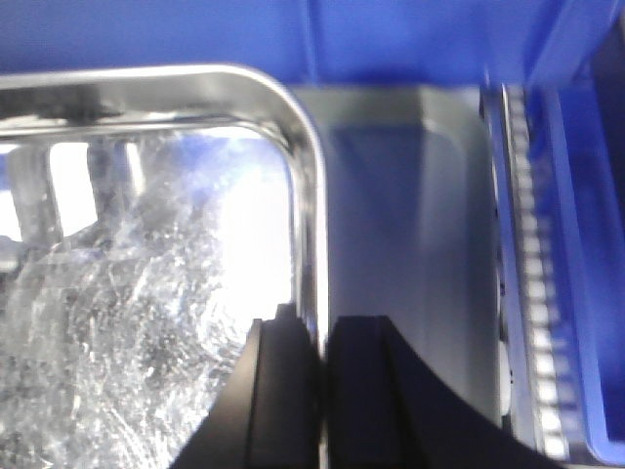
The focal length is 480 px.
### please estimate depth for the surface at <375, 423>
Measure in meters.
Approx. 0.081 m.

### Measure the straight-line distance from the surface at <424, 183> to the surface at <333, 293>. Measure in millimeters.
Approx. 68 mm.

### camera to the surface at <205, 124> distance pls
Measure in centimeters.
Approx. 18.6 cm.

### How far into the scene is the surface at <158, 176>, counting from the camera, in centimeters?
Approx. 18.7 cm.

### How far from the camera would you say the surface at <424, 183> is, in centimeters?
Approx. 23.0 cm.

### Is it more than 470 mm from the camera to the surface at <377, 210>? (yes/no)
No.

